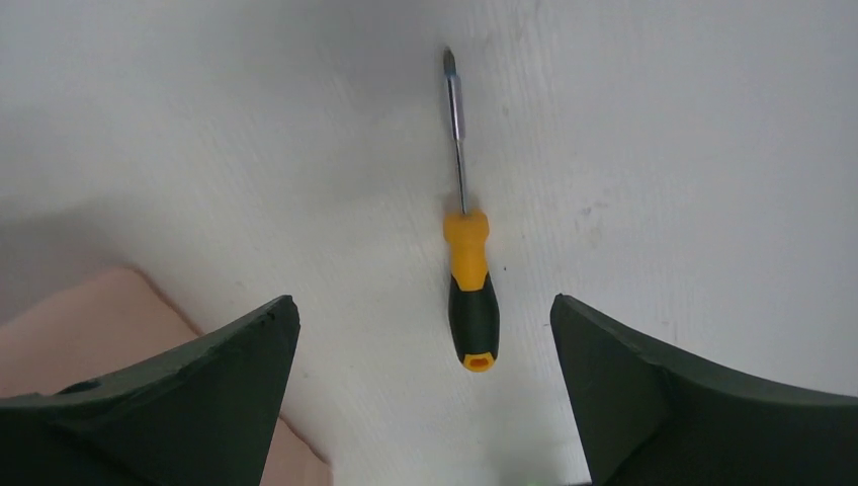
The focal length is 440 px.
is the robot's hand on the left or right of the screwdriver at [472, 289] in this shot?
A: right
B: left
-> B: left
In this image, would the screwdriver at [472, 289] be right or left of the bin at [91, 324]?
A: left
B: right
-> B: right
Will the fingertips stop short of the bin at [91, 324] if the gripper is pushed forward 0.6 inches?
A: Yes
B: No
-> A: Yes
